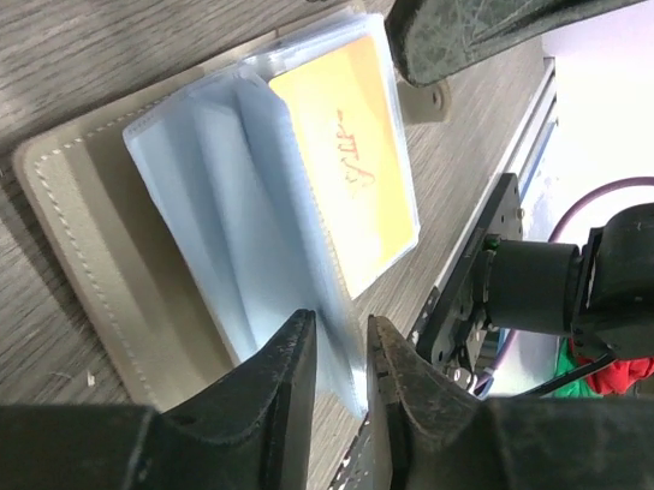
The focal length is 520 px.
depth of the orange card located at x=354, y=161
(in centimeters) Round it. -> 19 centimetres
Which sits in front relative to the camera, the card holder located at x=72, y=227 or the point at x=409, y=233? -> the card holder located at x=72, y=227
If I'm looking through this camera, how far away is the point at x=111, y=100? (in centimeters) Round it. -> 13 centimetres
Relative to the camera, is the point at x=287, y=24 nearer than the point at x=112, y=187? (Y/N) -> N
Give me the depth of the point at x=123, y=178. (in centimeters) Round it. -> 13 centimetres
